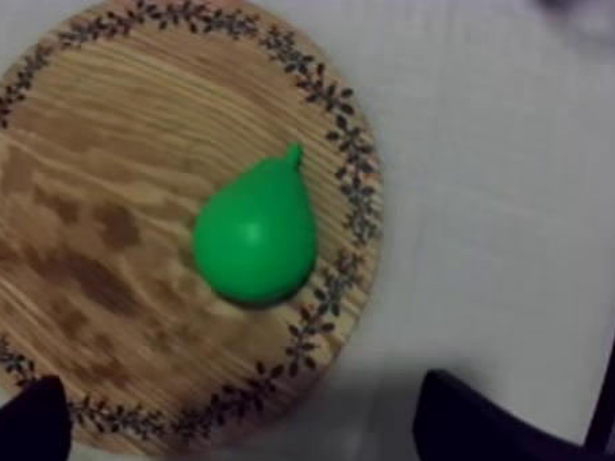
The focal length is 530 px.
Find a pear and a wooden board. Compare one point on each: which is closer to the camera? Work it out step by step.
Pear: pixel (253, 244), depth ≈ 27.5 cm
Wooden board: pixel (91, 203), depth ≈ 36.7 cm
Compare the depths: 27.5 < 36.7
Answer: pear
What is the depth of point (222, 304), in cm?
33.7
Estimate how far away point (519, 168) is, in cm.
29.4
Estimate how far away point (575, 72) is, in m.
0.284
